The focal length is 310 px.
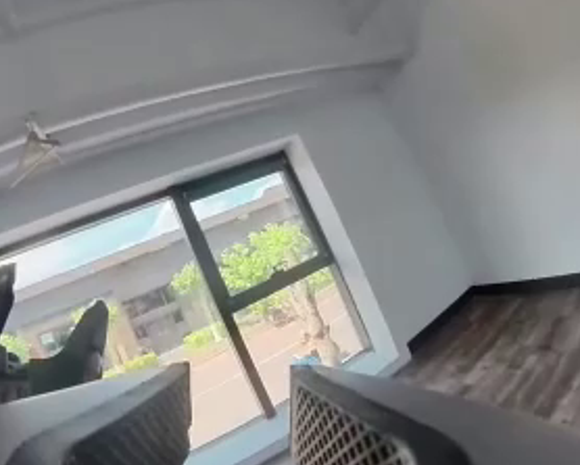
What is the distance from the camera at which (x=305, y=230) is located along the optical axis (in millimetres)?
2200

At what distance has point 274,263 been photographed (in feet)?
6.775

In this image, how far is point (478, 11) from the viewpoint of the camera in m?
1.571

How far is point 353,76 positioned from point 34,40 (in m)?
2.088

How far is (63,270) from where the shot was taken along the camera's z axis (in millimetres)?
1509

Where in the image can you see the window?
(165,288)

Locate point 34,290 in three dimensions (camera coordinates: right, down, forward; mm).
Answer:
(-1430, 358, 1417)

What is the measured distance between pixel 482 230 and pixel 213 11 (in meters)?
2.465

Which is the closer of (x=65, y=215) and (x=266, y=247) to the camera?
(x=65, y=215)

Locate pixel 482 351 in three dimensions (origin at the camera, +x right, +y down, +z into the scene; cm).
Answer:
(113.5, 68.7, 169.9)

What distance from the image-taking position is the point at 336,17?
2307 mm

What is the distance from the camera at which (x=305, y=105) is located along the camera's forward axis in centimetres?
208.3

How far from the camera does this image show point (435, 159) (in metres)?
2.321

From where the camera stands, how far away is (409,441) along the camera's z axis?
2.64 inches

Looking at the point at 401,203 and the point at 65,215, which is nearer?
the point at 65,215

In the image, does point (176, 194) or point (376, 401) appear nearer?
point (376, 401)

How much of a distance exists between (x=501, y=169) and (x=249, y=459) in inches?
90.10

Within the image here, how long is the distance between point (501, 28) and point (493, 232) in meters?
1.333
